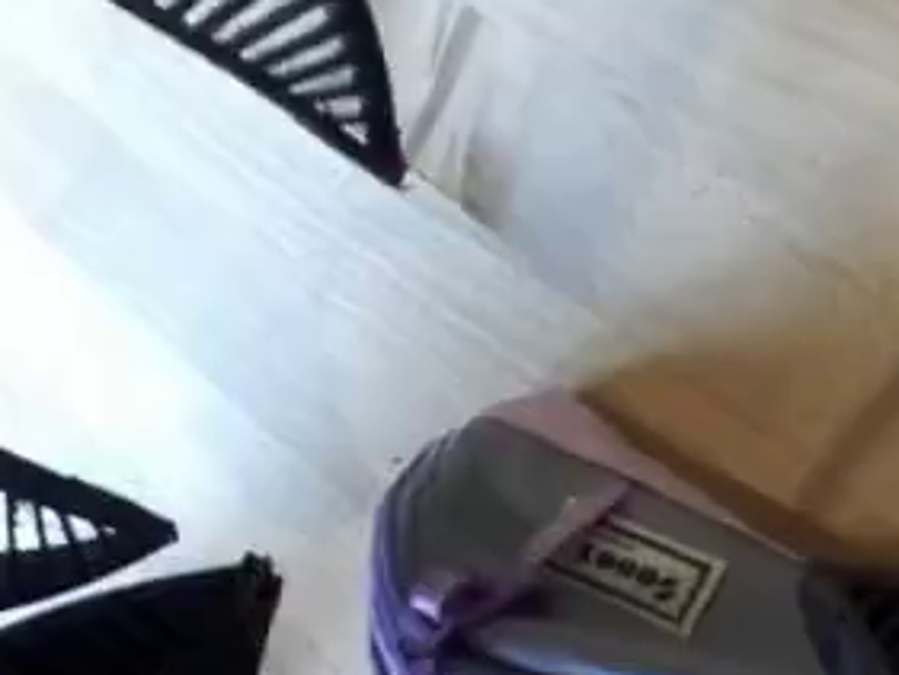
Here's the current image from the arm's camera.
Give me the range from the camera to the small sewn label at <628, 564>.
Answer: It's roughly 10.0 in from the lens.
